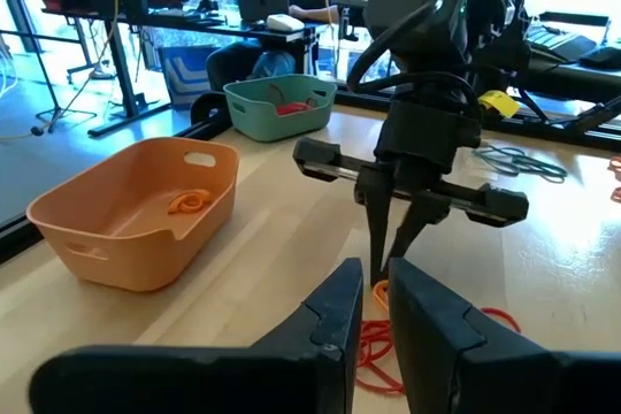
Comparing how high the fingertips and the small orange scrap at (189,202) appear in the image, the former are lower.
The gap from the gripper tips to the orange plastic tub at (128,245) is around 19 centimeters.
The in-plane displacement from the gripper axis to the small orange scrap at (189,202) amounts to 15 centimeters to the left and 6 centimeters down.
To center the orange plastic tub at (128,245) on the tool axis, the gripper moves 14 centimeters to the left and 4 centimeters down.
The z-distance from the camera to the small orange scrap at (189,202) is 36 centimeters.
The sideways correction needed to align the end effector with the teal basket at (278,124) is 9 centimeters to the left.
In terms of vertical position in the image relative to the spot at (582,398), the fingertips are further up.
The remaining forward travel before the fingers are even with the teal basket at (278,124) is 41 centimeters.
